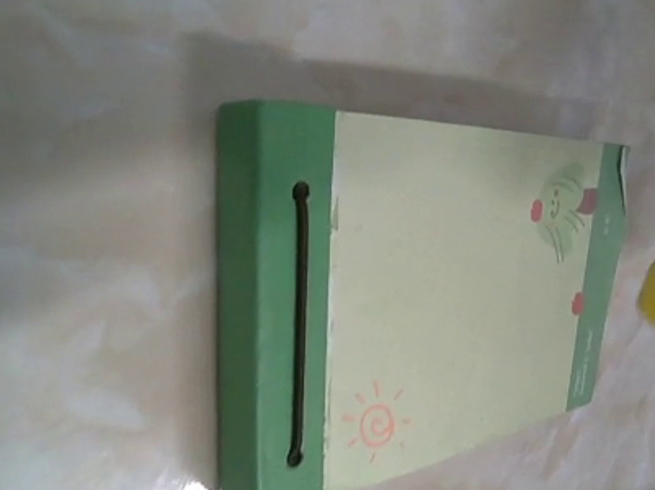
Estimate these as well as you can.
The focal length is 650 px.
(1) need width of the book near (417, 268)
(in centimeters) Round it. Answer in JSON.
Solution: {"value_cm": 9}
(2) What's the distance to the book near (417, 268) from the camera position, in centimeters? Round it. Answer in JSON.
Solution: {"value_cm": 16}
